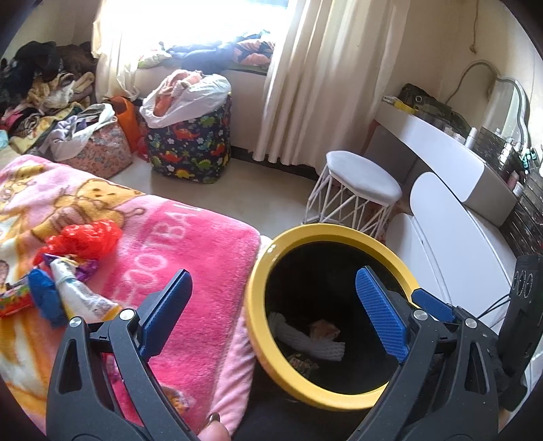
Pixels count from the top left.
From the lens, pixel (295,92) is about 102.4 cm away.
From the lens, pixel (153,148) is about 101.2 cm away.
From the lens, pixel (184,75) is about 83.6 cm away.
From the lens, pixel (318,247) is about 31.7 cm away.
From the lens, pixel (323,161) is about 131.7 cm away.
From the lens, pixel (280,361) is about 15.6 cm away.
